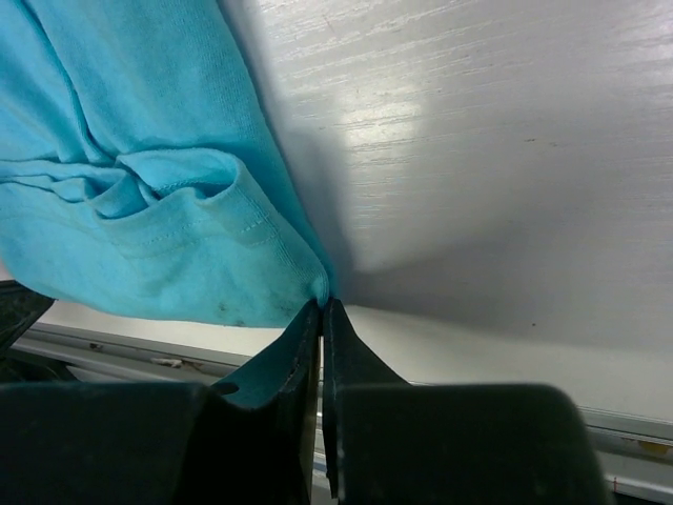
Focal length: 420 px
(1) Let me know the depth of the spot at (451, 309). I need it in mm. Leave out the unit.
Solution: 135
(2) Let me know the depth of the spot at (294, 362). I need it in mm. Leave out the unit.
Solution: 89
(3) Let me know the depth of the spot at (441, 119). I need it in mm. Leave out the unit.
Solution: 97
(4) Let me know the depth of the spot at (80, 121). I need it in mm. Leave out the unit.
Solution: 141
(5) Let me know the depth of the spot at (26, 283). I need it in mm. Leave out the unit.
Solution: 219
